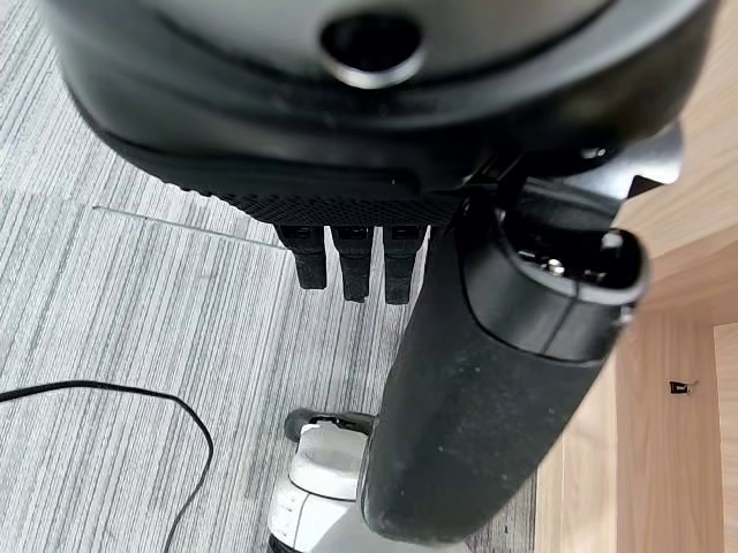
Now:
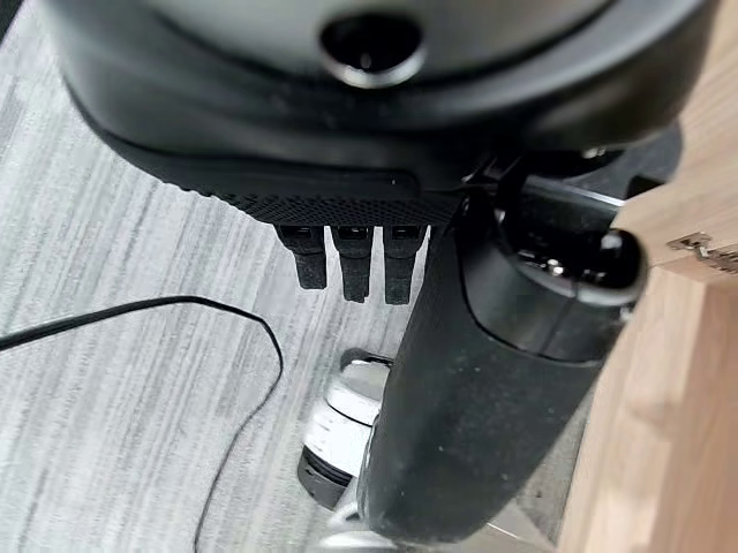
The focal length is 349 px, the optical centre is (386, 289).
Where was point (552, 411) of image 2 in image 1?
on the gripper
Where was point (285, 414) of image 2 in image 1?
[228, 493]
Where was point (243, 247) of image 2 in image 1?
[167, 317]
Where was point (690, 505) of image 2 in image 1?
[644, 515]
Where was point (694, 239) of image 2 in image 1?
hidden
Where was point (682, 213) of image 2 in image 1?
hidden
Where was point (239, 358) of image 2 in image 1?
[170, 440]
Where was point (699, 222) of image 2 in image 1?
hidden
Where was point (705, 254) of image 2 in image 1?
hidden
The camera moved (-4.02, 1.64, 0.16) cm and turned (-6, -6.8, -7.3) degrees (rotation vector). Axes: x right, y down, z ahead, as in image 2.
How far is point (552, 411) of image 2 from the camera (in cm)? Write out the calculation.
In image 1: it moves with the camera, so can't triangulate
Estimated depth ~ 5.7 cm
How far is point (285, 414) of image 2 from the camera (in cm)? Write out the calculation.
In image 1: (228, 493)
Lens distortion: small
With the camera's turn undone = (228, 493) rotated by (6, 6.8, 7.3) degrees = (262, 422)
Disparity in x = 262 - 285 = -23 px
Pixels from centre = 262 - 386 = -124 px
Depth = (focal length * move right - pixels from centre * move ahead) / disparity = (349 * (-4.02) - (-124) * 0.16) / (-23) = (-1402.98 - (-19.84)) / (-23) = -1383.14 / (-23) = 60.1 cm
